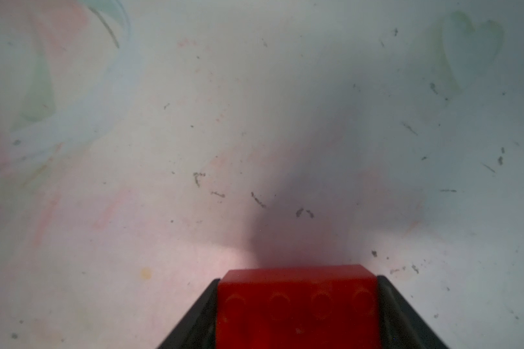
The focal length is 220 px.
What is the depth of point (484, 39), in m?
0.109
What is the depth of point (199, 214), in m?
0.110
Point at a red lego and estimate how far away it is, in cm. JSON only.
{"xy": [289, 307], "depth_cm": 7.6}
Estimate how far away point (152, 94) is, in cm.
10.1
